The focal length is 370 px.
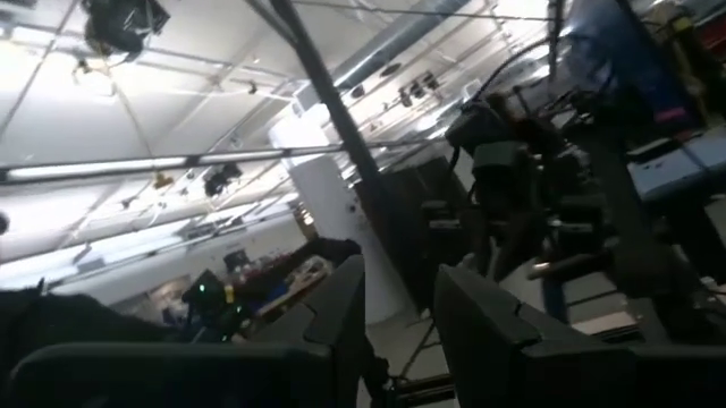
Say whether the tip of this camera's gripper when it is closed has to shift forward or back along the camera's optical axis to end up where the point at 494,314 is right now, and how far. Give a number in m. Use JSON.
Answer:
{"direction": "back", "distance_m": 0.040}

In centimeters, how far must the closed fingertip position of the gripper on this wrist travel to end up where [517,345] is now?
5.2

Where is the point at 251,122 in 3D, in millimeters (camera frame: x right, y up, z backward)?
(-1204, 888, -3914)

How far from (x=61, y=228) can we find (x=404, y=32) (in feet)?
13.325

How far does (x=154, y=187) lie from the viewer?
12.976 feet

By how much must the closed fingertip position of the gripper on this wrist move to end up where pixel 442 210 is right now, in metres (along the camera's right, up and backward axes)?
(0.082, 0.014, -0.326)

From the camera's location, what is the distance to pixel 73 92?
249.5 cm

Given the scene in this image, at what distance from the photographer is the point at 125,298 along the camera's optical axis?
4.172m

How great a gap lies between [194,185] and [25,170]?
5.344ft

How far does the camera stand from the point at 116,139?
3110 mm

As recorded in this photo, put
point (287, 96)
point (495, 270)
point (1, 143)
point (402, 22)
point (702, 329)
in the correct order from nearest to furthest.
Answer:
point (495, 270), point (702, 329), point (1, 143), point (402, 22), point (287, 96)

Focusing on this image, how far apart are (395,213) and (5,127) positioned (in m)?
3.075

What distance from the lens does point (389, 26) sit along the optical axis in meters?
3.359

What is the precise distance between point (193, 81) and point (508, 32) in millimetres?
3670

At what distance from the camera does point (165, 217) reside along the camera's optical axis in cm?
454.4

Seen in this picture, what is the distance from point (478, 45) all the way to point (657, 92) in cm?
415.6

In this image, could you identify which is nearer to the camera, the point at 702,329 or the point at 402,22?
the point at 702,329

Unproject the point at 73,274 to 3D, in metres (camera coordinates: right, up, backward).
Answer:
(-3.241, -0.764, -4.054)

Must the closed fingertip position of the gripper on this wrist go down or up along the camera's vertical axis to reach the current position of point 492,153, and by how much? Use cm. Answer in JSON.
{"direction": "up", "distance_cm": 7.5}

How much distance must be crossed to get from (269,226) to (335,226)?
992 mm

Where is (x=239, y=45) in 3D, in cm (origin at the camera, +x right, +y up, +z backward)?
(-97.8, 126.1, -287.7)

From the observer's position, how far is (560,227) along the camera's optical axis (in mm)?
380

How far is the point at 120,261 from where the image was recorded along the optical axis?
4.278 metres

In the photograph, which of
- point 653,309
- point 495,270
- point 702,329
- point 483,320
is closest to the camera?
point 483,320

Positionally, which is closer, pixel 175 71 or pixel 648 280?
pixel 648 280

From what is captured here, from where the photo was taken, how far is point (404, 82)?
4.688 meters

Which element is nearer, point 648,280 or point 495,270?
point 495,270
